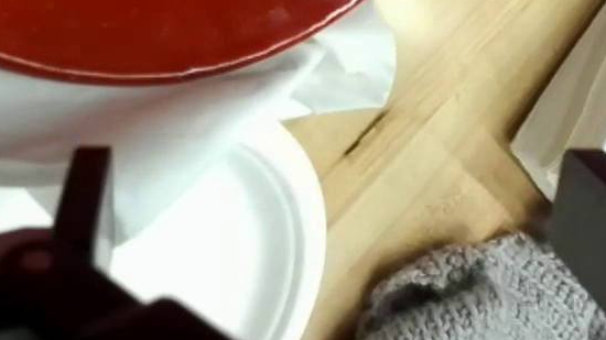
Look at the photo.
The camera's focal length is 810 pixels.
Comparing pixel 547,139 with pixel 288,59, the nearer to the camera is pixel 288,59.
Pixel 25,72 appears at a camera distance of 7.5 inches.
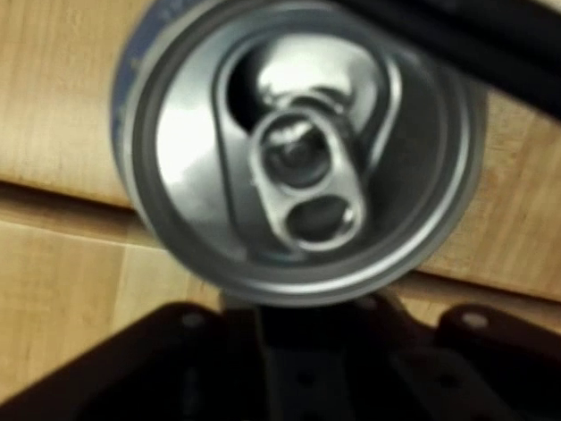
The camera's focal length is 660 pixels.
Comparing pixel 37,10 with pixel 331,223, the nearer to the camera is pixel 331,223.
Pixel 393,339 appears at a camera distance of 4.7 inches.
